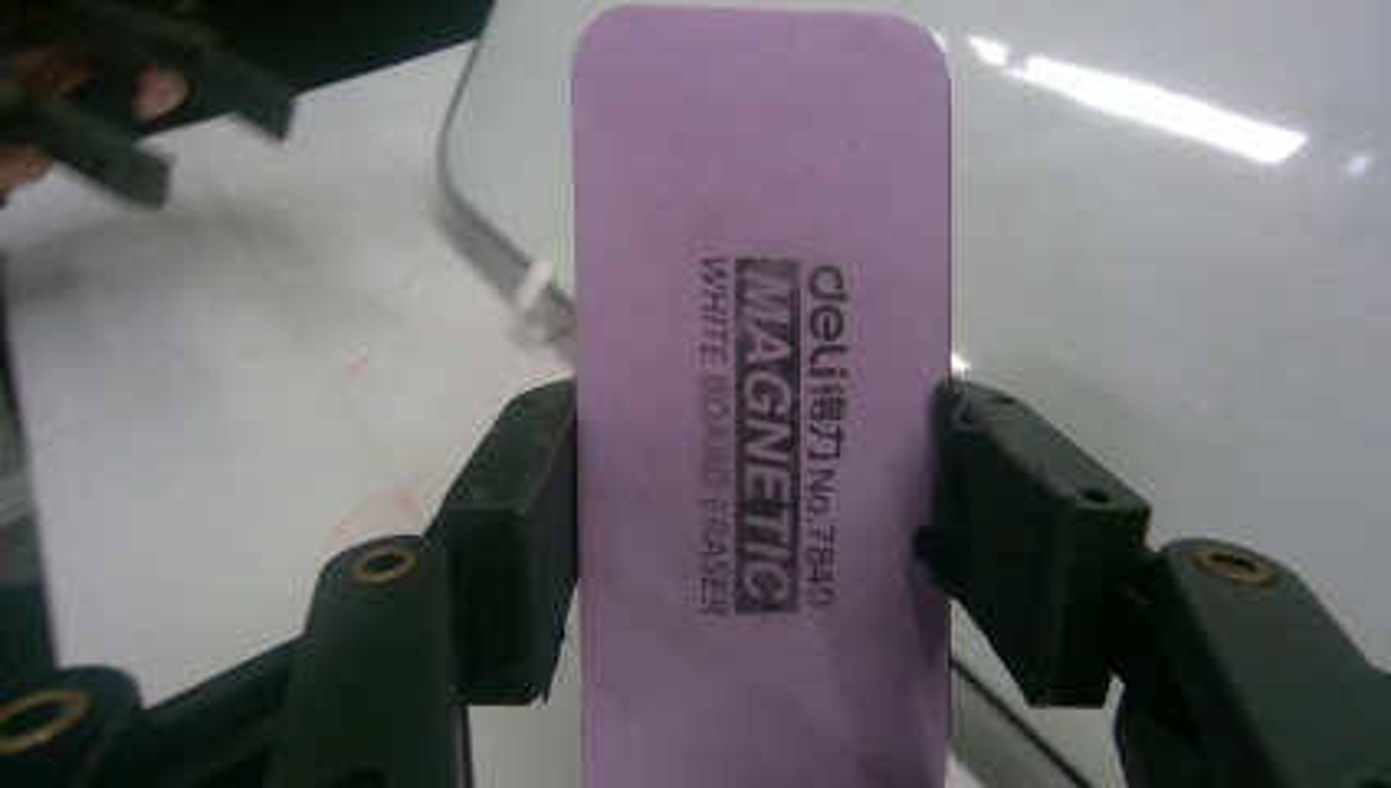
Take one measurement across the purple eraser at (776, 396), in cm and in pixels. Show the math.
True span ≈ 4.6 cm
Opposite edges: (578, 399), (929, 395)
Apparent span = √((929 - 578)² + (399 - 395)²) = 351 px
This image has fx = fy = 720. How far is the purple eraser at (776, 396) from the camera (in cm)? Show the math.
Distance = focal length × true span / apparent span = 720 × 4.6 / 351 = 9.4 cm
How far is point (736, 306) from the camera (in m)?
0.09
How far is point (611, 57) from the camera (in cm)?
9.1
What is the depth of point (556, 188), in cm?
29.0
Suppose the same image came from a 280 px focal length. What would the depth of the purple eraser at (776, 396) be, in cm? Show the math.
Distance = focal length × true span / apparent span = 280 × 4.6 / 351 = 3.7 cm
